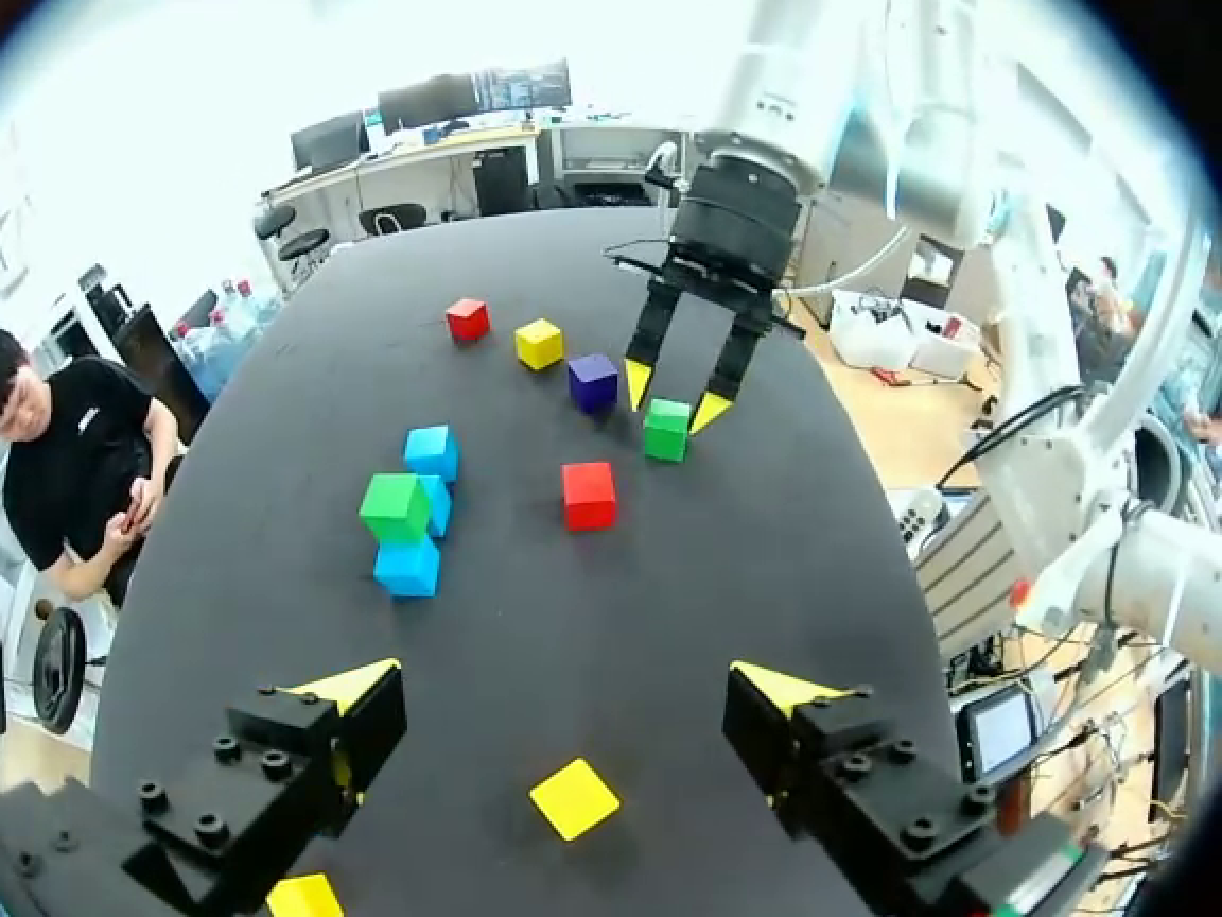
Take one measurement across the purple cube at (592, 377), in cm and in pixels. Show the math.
Actual size ≈ 4.8 cm
Opposite edges: (592, 355), (592, 414)
Size in the image = 414 - 355 = 59 px
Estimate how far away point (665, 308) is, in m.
0.275
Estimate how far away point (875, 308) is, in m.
1.438
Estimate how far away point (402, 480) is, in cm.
24.6
